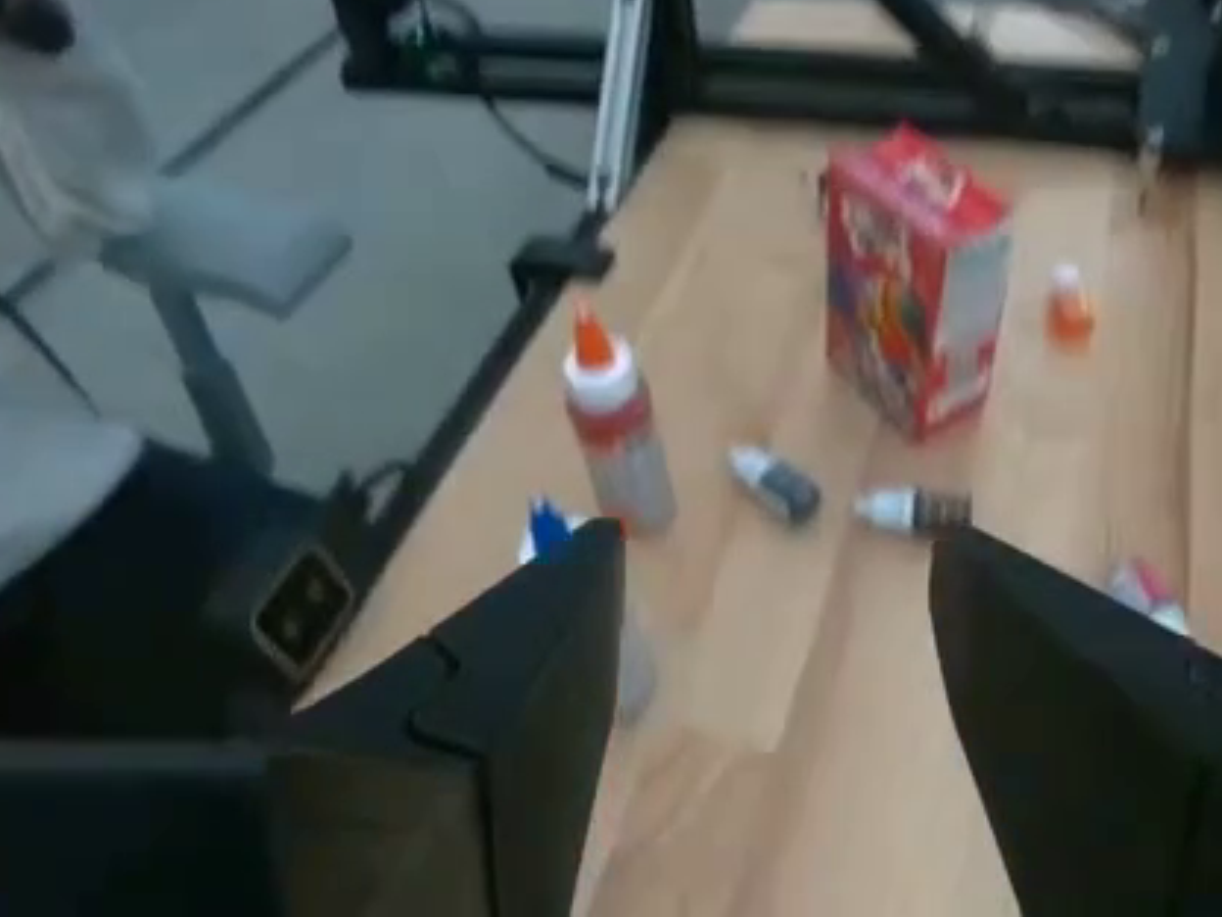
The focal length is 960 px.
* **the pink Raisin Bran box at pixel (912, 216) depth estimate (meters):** 0.37
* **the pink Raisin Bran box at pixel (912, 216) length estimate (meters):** 0.14
